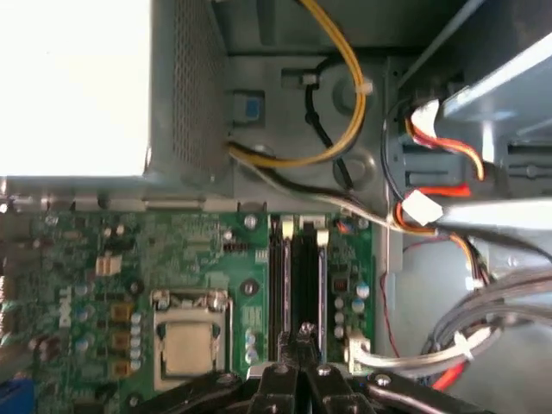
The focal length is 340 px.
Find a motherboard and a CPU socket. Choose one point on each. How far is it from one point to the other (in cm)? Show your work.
Motherboard: pixel (129, 304), depth ≈ 22.1 cm
CPU socket: pixel (192, 327), depth ≈ 21.8 cm
Gap in the image plane ≈ 4.4 cm
Depth gap = 22.1 - 21.8 = 0.3 cm
Distance = sqrt(gap in the image plane^2 + depth gap^2) = sqrt(4.4^2 + 0.3^2) = 4.4 cm
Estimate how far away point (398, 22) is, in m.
0.188
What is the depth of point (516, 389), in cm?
24.3
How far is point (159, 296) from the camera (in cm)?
21.9
